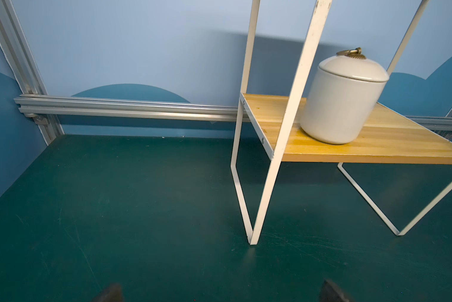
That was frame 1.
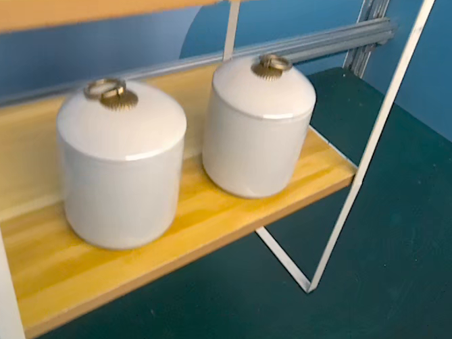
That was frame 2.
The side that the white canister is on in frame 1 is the right.
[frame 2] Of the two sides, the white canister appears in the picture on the left.
